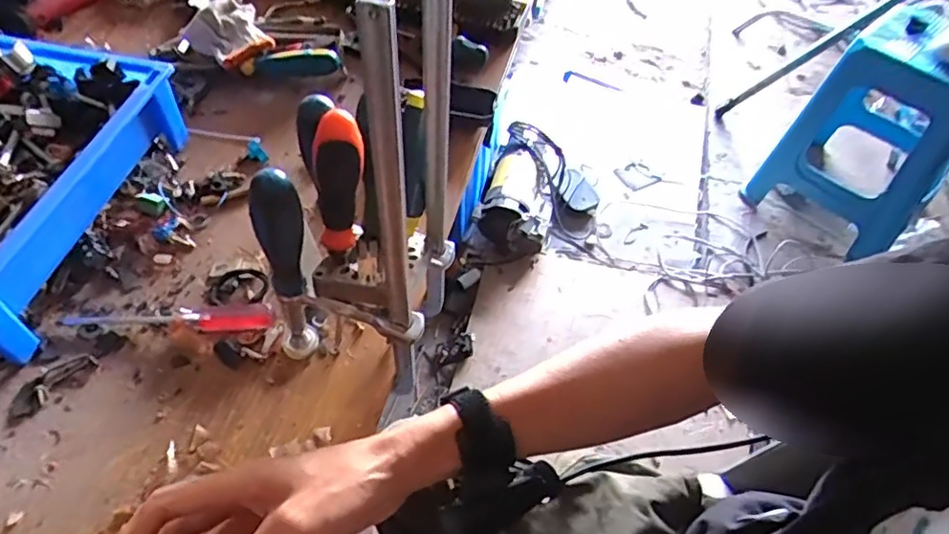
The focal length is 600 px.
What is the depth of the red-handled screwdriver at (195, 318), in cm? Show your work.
Opposite edges: (61, 324), (272, 311)
Physical size across the view ~ 17.8 cm
Apparent size = sqrt((272 - 61)**2 + (324 - 311)**2) = 211 px
Depth = focal length * physical size / apparent size = 600 * 17.8 / 211 = 50.6 cm
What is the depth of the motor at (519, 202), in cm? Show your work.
Opposite edges: (514, 147), (514, 256)
Physical size across the view ~ 27.7 cm
Apparent size = 256 - 147 = 109 px
Depth = focal length * physical size / apparent size = 600 * 27.7 / 109 = 152.5 cm
